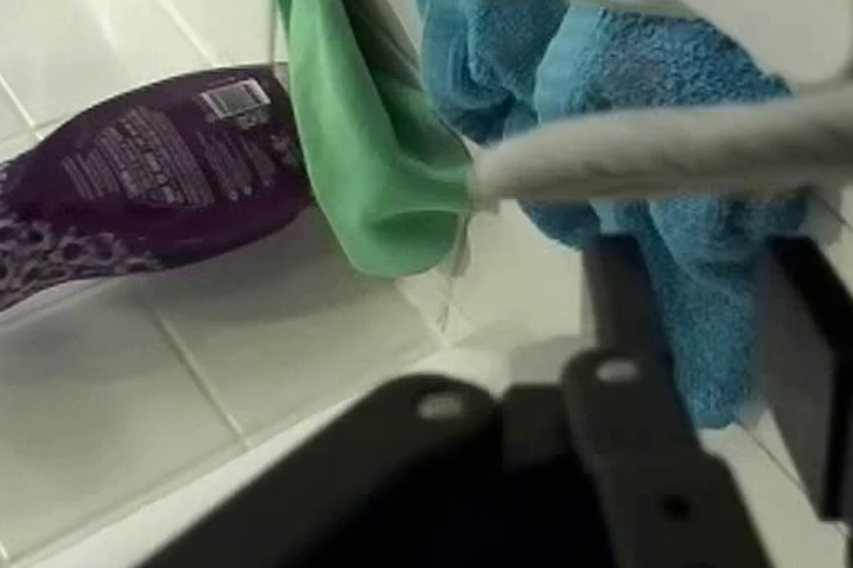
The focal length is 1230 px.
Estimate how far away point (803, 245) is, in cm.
16.3
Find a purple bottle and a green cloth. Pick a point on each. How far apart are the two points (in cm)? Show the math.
Purple bottle: pixel (160, 181), depth: about 56.2 cm
Green cloth: pixel (382, 148), depth: about 49.6 cm
Gap in the image plane: about 10.8 cm
Depth gap = 56.2 - 49.6 = 6.6 cm
Straight-line distance = sqrt(gap in the image plane^2 + depth gap^2) = sqrt(10.8^2 + 6.6^2) = 12.7 cm
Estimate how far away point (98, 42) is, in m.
0.69
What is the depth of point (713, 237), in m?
0.37
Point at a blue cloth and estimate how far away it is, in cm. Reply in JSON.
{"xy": [532, 56], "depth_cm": 39.5}
